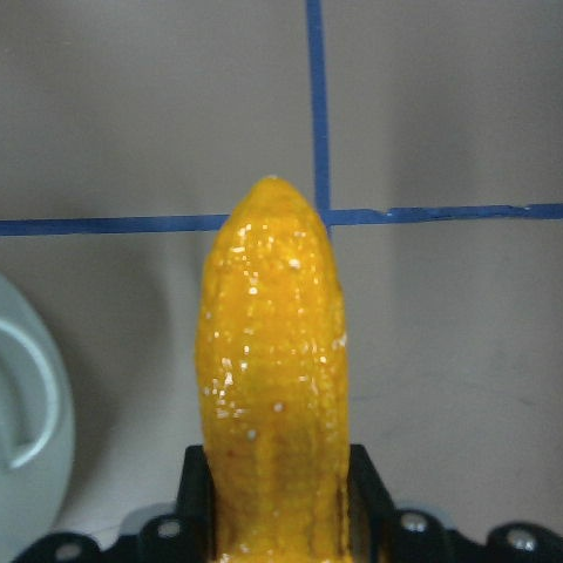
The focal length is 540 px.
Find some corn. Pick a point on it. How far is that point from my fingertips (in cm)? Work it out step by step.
Where the fingertips would meet: pixel (276, 481), depth ~ 16.0 cm
Corn: pixel (270, 339), depth ~ 14.0 cm
Ahead = object depth - fingertip depth = 14.0 - 16.0 = -2.0 cm
Right of the fingertips ~ -0.3 cm
Down from the fingertips ~ -4.4 cm
Total distance = sqrt(ahead**2 + right**2 + down**2) = sqrt((-2.0)**2 + (-0.3)**2 + (-4.4)**2) = 4.8 cm
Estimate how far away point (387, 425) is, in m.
0.351
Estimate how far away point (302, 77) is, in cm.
33.9
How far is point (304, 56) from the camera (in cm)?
33.8
